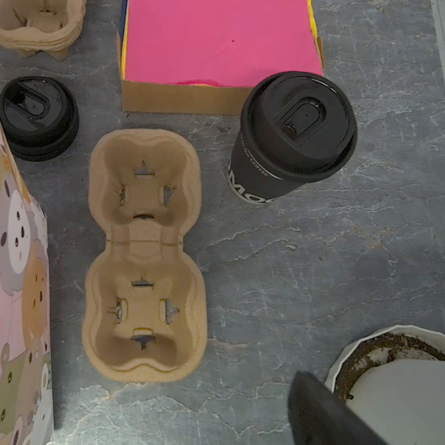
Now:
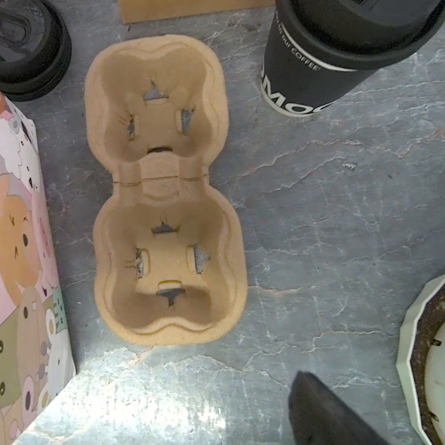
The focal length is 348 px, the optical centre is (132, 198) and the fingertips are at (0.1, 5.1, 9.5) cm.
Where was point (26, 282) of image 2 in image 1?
[35, 332]
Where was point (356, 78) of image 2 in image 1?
[294, 185]
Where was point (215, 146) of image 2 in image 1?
[190, 220]
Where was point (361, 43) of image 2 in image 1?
[295, 165]
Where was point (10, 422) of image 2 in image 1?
out of view
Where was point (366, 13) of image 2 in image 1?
[298, 147]
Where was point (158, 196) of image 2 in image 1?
[141, 256]
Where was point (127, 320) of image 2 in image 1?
[106, 357]
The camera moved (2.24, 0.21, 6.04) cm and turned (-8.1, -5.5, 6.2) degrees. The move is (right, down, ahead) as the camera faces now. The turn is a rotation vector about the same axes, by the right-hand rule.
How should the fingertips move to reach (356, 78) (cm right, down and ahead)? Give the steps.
In image 1: (294, 185)
Lens distortion: small, but non-square pixels can throw off triangulation
Depth ≈ 20.5 cm
Right of the camera ≈ 13.2 cm
Down from the camera ≈ -6.6 cm
Offset = (right, down, depth) - fingertips = (13.2, -6.6, 20.5) - (0.1, 5.1, 9.5) = (13.1, -11.7, 11.0) cm
Would the fingertips close on that exact spot? no
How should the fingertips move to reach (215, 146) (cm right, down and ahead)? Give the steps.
In image 1: (190, 220)
Lens distortion: small, but non-square pixels can throw off triangulation
Depth ≈ 25.3 cm
Right of the camera ≈ 6.0 cm
Down from the camera ≈ -3.5 cm
Offset = (right, down, depth) - fingertips = (6.0, -3.5, 25.3) - (0.1, 5.1, 9.5) = (5.9, -8.6, 15.8) cm
Would the fingertips close on that exact spot? no
